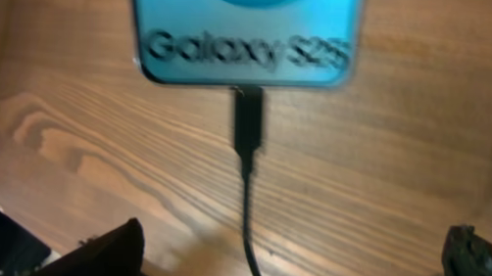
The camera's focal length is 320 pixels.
Work out how far the gripper fingertips are from the phone near (248, 11). Answer: 2.8 in
